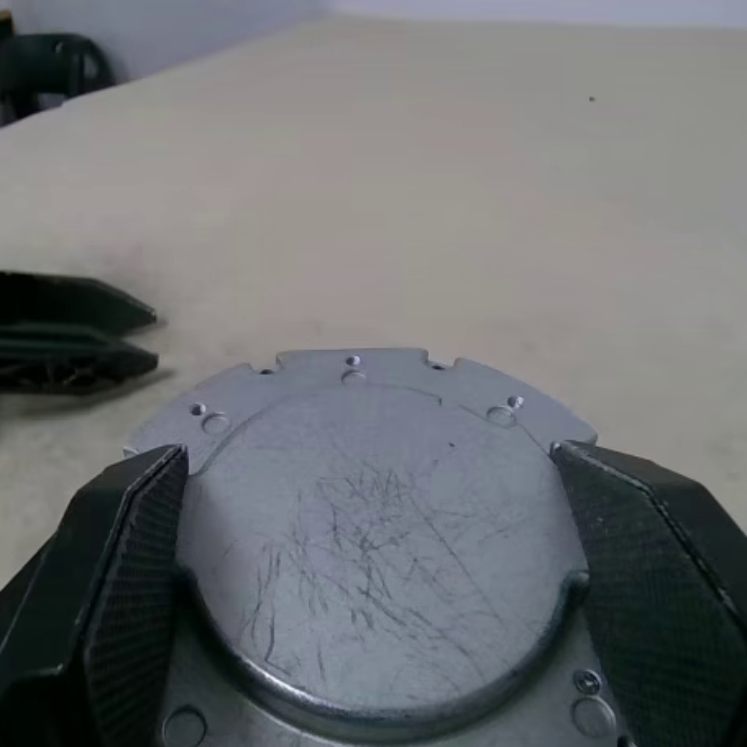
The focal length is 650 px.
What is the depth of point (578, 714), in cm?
7.8
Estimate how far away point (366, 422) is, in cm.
11.2
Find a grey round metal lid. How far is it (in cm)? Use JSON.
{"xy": [383, 549], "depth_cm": 9.3}
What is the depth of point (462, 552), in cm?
9.2
